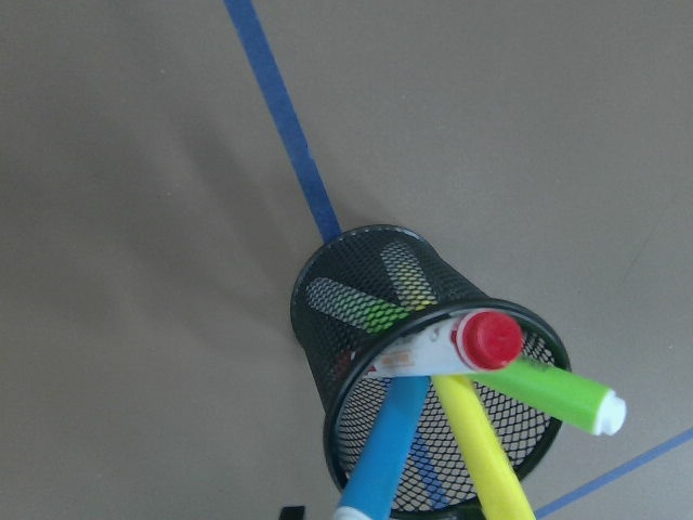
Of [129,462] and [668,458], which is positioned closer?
[129,462]

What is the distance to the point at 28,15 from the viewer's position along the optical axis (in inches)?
6.97

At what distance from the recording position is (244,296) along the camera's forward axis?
0.773ft

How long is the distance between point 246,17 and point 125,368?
16.3 cm

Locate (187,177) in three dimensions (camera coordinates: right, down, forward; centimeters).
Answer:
(-6.6, -3.6, 21.0)

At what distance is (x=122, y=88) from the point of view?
0.632 ft

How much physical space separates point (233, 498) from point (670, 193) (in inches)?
11.63

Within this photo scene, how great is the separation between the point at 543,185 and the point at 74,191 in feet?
0.708

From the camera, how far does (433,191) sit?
241 millimetres

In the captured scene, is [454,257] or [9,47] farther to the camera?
[454,257]

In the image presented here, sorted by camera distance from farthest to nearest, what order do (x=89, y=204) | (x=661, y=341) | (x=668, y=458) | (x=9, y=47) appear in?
(x=668, y=458) > (x=661, y=341) > (x=89, y=204) > (x=9, y=47)

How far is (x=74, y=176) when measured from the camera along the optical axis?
19.9cm

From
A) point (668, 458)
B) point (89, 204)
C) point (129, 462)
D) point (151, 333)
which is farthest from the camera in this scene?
point (668, 458)

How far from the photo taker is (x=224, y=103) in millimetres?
204

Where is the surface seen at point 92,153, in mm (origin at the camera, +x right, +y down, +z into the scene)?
(-100, -43, 198)

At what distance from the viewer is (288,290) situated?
0.240m

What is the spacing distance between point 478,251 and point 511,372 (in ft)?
0.365

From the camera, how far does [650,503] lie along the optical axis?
0.380 m

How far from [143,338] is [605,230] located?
0.245 meters

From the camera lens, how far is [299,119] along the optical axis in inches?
8.39

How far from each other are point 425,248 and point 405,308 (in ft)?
0.212

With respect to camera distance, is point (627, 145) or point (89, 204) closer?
point (89, 204)

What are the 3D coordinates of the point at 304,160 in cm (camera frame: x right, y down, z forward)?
(-1.8, -4.4, 22.0)
